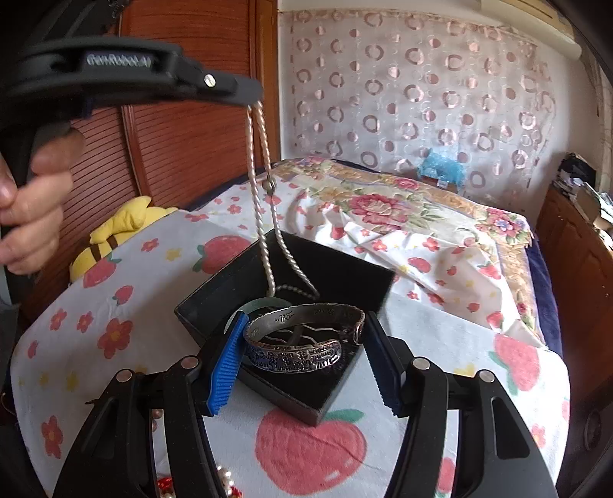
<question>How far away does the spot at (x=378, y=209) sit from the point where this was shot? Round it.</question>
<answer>About 95 centimeters.</answer>
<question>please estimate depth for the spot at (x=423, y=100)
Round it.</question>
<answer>About 131 centimeters.</answer>
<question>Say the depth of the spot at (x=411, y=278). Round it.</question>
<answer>About 61 centimeters.</answer>
